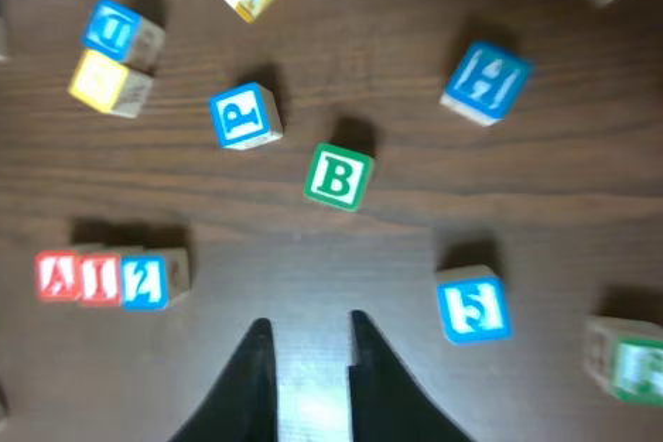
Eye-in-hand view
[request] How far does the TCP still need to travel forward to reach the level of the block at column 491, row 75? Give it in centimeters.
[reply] 14.9 cm
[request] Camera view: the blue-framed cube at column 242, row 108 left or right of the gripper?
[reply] left
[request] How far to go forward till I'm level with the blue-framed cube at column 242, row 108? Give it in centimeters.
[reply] 17.0 cm
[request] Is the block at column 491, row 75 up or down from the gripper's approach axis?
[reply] up
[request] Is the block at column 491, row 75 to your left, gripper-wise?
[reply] no
